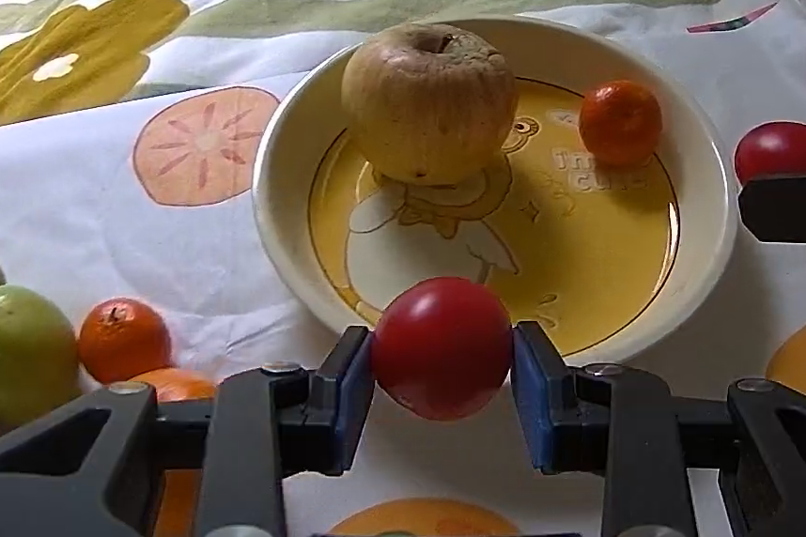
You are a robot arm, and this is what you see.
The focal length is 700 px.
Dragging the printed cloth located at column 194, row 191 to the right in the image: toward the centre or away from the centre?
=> toward the centre
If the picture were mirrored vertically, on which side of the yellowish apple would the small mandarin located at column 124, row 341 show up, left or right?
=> left
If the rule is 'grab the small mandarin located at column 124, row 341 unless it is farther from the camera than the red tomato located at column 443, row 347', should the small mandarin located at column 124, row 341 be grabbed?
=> no
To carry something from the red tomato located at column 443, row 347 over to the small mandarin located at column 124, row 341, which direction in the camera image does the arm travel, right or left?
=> left
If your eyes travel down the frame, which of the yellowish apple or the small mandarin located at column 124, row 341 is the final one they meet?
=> the small mandarin
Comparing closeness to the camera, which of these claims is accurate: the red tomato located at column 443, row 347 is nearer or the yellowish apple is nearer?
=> the red tomato is nearer
